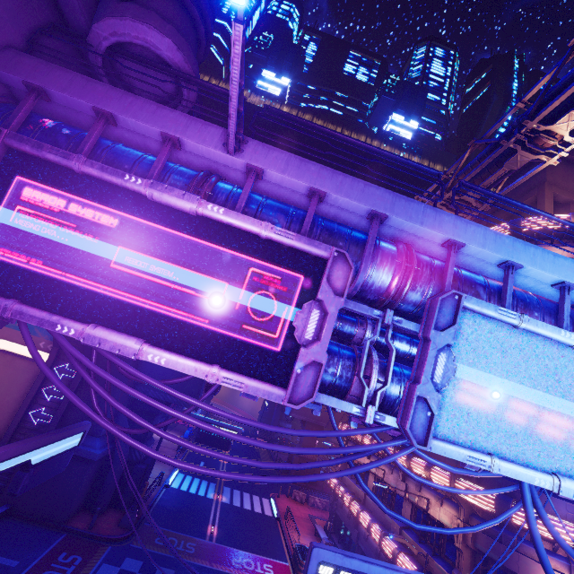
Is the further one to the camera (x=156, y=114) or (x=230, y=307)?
(x=156, y=114)

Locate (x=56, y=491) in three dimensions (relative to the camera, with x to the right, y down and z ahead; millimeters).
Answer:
(-13602, 12064, 16969)

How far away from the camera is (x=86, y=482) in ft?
58.4

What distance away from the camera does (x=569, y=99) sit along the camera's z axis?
11.5 meters

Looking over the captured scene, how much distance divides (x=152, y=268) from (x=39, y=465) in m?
8.93

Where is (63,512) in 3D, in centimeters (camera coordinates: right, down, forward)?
(-1305, 1315, 1673)

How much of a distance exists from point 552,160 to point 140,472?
30376mm

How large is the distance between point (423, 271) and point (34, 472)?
12.9m

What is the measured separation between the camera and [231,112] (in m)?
5.59

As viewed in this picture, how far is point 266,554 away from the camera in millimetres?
20406

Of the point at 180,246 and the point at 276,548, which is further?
the point at 276,548

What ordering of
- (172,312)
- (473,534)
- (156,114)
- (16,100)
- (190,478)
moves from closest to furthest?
1. (172,312)
2. (156,114)
3. (16,100)
4. (473,534)
5. (190,478)

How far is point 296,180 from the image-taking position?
647cm

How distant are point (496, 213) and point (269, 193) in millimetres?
20051

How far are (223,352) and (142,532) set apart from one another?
21.3 meters

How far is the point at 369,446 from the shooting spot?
6.23 metres

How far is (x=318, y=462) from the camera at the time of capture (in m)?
6.28

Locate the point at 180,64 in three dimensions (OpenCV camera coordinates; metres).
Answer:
(-2.65, -5.55, 7.15)

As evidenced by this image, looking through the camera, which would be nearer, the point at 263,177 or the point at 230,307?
the point at 230,307

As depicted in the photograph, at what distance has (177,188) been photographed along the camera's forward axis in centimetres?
535

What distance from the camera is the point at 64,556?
48.1 ft

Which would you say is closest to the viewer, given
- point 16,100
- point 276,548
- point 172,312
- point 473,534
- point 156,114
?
point 172,312

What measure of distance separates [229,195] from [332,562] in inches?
383
